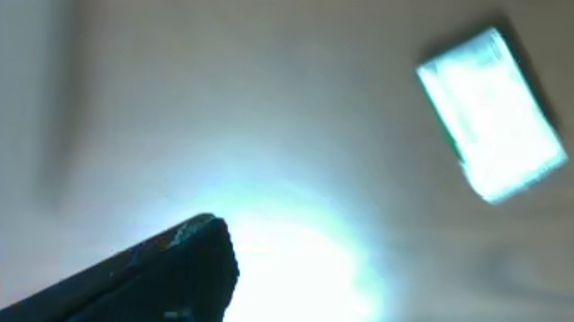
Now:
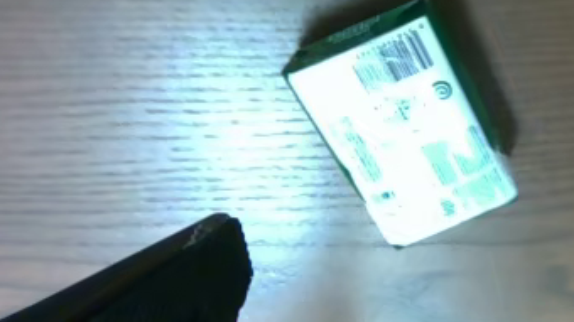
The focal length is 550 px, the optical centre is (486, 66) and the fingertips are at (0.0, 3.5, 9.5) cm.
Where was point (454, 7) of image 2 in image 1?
[511, 34]
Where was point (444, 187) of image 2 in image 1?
[519, 150]
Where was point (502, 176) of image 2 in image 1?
[556, 143]
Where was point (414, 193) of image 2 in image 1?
[500, 152]
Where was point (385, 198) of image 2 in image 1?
[480, 158]
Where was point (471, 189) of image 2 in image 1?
[537, 153]
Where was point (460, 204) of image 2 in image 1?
[530, 165]
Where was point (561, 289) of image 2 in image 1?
out of view
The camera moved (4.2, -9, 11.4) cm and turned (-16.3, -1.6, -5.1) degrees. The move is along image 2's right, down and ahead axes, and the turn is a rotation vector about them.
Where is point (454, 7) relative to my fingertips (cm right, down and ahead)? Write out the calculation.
Match in image 1: (511, 34)
Lens distortion: small
Corrected for the turn = (511, 34) rotated by (16.3, 1.6, 5.1) degrees = (539, -127)
Parallax in y = -127 - 7 = -134 px
Pixels from centre = -127 - 66 = -193 px
Depth = (focal length * move down - pixels from centre * move ahead) / parallax = (550 * (-9) - (-193) * 11.4) / (-134) = (-4950 - (-2200.2)) / (-134) = -2749.8 / (-134) = 20.5 cm
Right of the camera = (x - centre x) * depth / focal length = (454 - 486) * 20.5 / 550 = -1.2 cm
Down from the camera = (y - centre y) * depth / focal length = (7 - 66) * 20.5 / 550 = -2.2 cm
From the fingertips = (right, down, depth) - fingertips = (-1.2, -2.2, 20.5) - (0.0, 3.5, 9.5) = (-1.2, -5.7, 11.0) cm
If I closed now, would that point be between the fingertips? no
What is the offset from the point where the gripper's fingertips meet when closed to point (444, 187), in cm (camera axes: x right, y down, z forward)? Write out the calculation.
Match in image 1: (519, 150)
Lens distortion: small
Corrected for the turn = (519, 150) rotated by (16.3, 1.6, 5.1) degrees = (534, -4)
Parallax in y = -4 - 187 = -191 px
Pixels from centre = -4 - 66 = -70 px
Depth = (focal length * move down - pixels from centre * move ahead) / parallax = (550 * (-9) - (-70) * 11.4) / (-191) = (-4950 - (-798)) / (-191) = -4152 / (-191) = 21.7 cm
Right of the camera = (x - centre x) * depth / focal length = (444 - 486) * 21.7 / 550 = -1.7 cm
Down from the camera = (y - centre y) * depth / focal length = (187 - 66) * 21.7 / 550 = 4.8 cm
From the fingertips = (right, down, depth) - fingertips = (-1.7, 4.8, 21.7) - (0.0, 3.5, 9.5) = (-1.7, 1.3, 12.2) cm
If I closed now, would that point be between the fingertips? no
